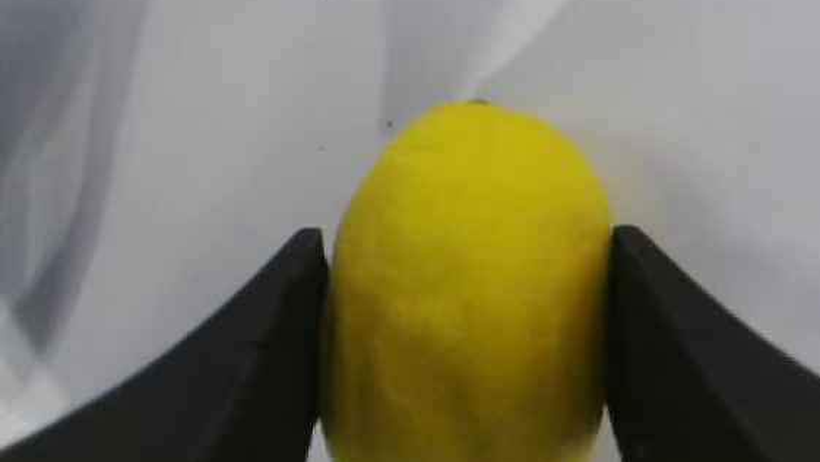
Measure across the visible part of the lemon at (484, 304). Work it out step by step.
Physical size ≈ 4.2 cm
Edges: (328, 298), (606, 309)
Size in pixels = √((606 - 328)² + (309 - 298)²) = 278 px
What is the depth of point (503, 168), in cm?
10.6
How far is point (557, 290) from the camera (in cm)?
10.1
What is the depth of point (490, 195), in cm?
10.3
